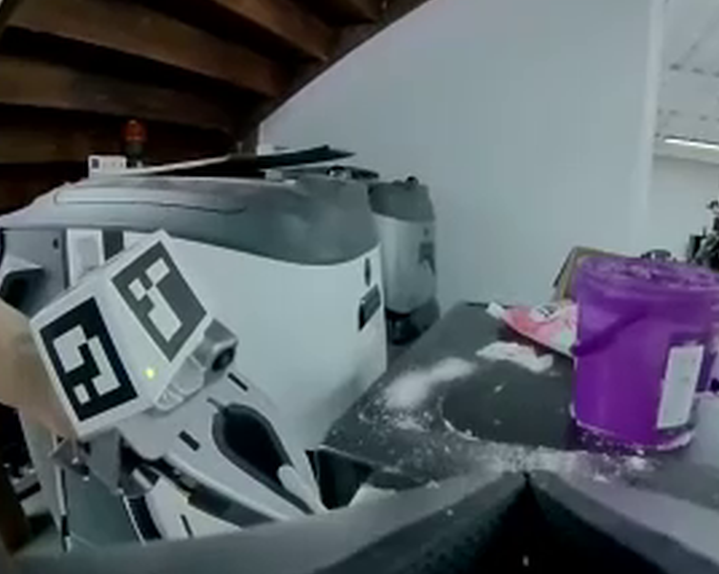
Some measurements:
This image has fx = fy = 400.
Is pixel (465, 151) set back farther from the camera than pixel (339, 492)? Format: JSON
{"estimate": true}

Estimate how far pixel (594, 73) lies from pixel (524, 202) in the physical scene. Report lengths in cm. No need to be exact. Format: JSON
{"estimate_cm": 62}

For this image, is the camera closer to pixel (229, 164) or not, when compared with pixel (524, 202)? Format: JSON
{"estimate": true}

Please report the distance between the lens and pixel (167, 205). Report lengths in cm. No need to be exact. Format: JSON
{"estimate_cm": 57}

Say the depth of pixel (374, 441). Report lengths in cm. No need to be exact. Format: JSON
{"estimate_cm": 36}

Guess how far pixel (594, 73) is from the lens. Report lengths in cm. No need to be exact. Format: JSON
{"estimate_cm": 132}

